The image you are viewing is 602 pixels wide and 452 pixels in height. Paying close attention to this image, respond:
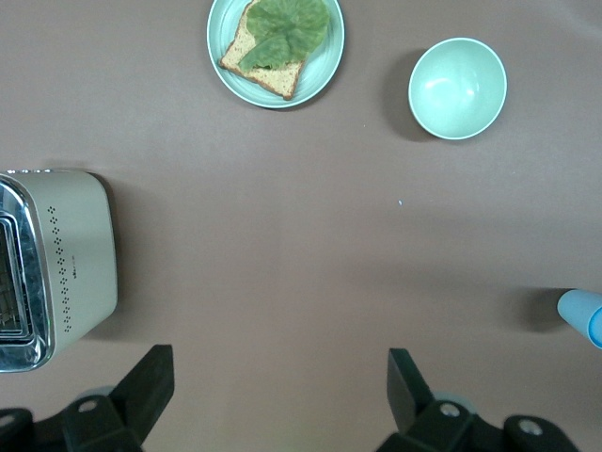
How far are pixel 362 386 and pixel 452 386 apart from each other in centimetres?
15.8

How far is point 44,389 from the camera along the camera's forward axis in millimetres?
654

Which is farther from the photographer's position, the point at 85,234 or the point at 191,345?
the point at 191,345

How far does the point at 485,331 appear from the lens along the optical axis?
2.024 ft

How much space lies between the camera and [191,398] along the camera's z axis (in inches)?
25.68

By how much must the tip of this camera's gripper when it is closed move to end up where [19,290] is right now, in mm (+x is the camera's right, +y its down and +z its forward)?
(-335, 11, 274)

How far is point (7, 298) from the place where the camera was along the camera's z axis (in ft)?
1.472

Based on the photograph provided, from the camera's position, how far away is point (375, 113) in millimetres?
561

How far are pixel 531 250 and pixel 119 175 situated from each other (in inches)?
26.82

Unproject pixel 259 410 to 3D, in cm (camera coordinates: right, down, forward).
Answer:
(-8.1, 32.4, 65.3)

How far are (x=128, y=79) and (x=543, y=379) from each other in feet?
2.786

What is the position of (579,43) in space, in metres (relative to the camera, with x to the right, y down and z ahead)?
(0.409, -0.276, 0.537)

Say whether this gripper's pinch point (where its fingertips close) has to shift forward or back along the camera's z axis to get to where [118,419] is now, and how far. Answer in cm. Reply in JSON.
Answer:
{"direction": "back", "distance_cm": 6.6}

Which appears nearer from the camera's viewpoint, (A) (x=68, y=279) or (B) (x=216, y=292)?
(A) (x=68, y=279)

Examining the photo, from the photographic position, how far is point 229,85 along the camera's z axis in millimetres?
540

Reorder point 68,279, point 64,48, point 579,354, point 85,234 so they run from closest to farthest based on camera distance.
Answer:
point 68,279 < point 85,234 < point 64,48 < point 579,354

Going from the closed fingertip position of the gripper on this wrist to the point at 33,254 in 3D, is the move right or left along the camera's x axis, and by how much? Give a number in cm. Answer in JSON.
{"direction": "left", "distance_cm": 31.1}

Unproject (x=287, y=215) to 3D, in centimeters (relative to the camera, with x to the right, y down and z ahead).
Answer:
(-2.7, -2.4, 59.1)

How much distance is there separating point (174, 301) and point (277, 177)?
0.903 ft

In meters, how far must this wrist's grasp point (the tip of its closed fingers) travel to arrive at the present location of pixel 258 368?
0.512

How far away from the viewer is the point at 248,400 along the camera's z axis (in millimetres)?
650

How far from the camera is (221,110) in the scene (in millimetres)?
565

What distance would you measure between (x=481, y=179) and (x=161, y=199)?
514 millimetres

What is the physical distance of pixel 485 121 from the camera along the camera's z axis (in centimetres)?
51.7

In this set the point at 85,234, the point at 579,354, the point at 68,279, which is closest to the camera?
the point at 68,279

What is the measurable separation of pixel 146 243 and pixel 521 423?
60.1 cm
